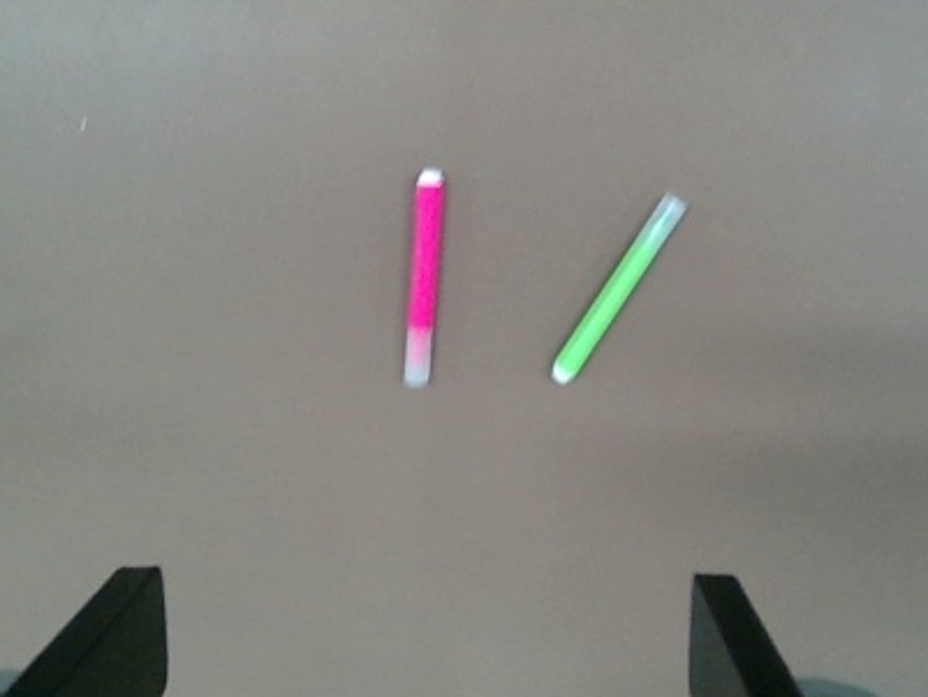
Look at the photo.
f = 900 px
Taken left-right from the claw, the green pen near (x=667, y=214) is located 12 cm to the right.
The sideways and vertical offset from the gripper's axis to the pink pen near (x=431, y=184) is 2 cm to the left and 7 cm up.
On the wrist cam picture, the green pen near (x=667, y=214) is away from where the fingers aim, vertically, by 5 cm up.
